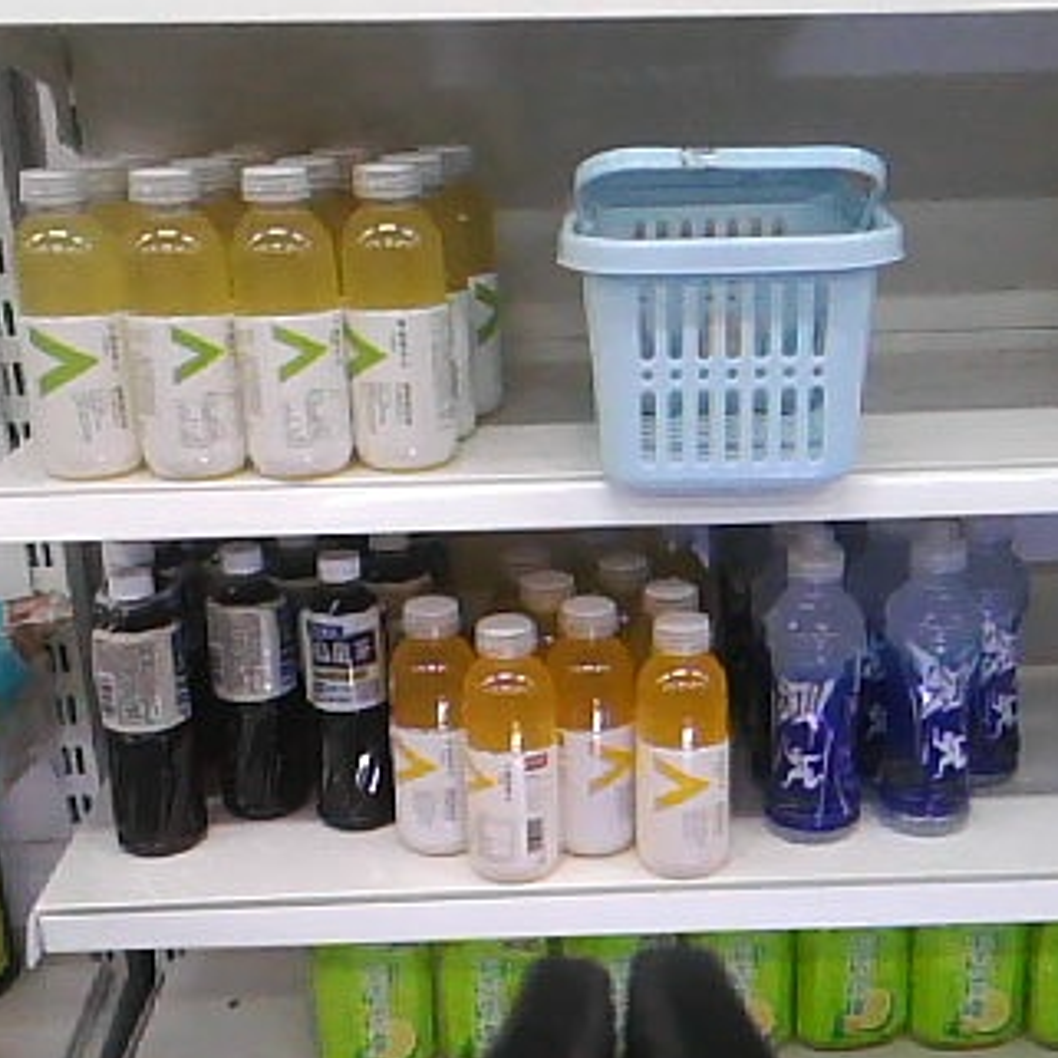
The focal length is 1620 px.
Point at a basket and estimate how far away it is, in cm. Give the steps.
Position in the image: (726, 262)
Endpoints: (730, 149), (730, 489)
Size in the image = 489 - 149 = 340 px
Actual size ≈ 19.5 cm
Depth = focal length · actual size / size in the image = 1620 · 19.5 / 340 = 92.9 cm
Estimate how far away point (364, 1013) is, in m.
1.32
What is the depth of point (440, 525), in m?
1.03
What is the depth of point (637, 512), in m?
1.02
